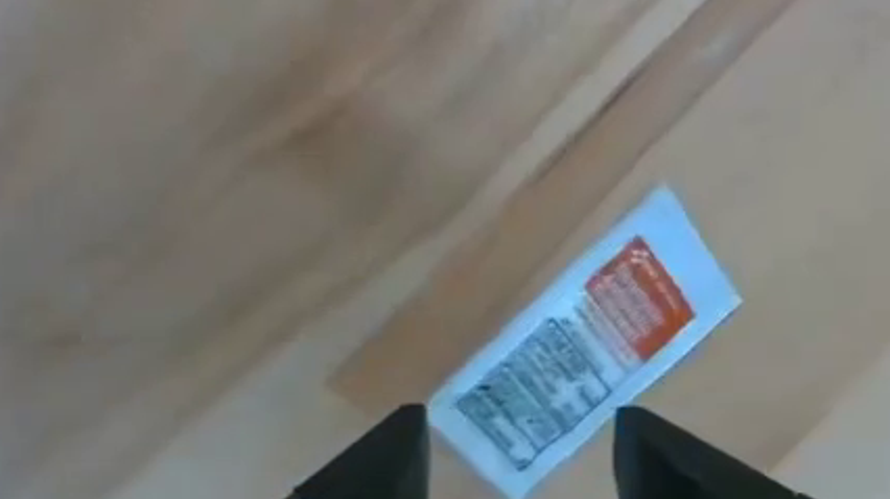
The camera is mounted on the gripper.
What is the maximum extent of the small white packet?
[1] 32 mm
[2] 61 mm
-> 2
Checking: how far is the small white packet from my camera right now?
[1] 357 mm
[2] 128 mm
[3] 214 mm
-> 2
